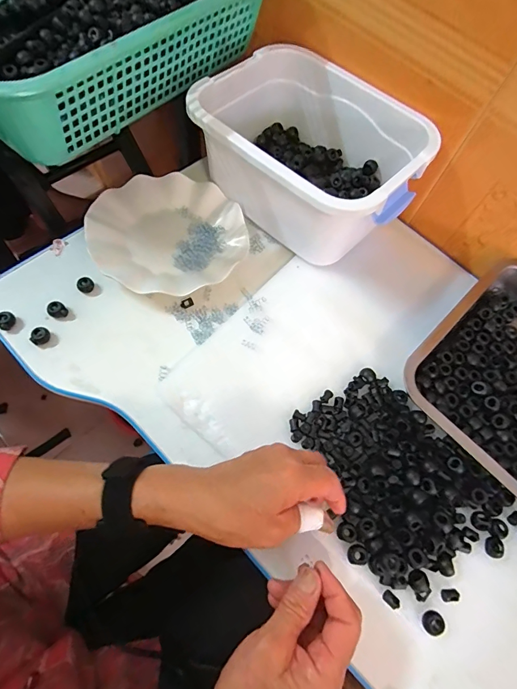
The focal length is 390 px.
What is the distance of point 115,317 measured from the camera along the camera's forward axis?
43.6 centimetres

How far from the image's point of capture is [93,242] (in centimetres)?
44.5

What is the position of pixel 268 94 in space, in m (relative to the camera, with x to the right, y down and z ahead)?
(0.013, -0.328, 0.507)

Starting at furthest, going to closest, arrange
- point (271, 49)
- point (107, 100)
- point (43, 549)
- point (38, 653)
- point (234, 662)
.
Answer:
point (271, 49) > point (43, 549) > point (107, 100) > point (38, 653) > point (234, 662)

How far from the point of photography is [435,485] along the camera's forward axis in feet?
1.21

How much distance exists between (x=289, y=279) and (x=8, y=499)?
34.9 centimetres

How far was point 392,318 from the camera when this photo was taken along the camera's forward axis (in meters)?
0.47

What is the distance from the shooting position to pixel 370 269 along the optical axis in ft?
1.62

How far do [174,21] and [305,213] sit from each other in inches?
8.47

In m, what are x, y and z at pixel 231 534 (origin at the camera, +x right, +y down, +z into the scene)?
(-0.019, 0.131, 0.268)

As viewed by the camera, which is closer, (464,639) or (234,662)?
(234,662)

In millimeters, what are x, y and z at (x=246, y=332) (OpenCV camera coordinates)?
(-13, -13, 431)

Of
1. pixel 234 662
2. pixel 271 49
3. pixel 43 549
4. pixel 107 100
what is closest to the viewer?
pixel 234 662

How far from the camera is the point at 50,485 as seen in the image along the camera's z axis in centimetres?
27.9

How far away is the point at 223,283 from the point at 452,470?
0.32 meters

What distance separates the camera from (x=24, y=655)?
31.1cm

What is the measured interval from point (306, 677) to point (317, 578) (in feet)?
0.19

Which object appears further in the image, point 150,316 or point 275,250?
point 275,250

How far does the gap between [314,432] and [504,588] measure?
0.22 meters

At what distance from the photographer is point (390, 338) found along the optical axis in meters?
0.46

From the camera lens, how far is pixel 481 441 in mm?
396

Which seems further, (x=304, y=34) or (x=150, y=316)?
(x=304, y=34)

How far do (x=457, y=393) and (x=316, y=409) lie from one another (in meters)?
0.16
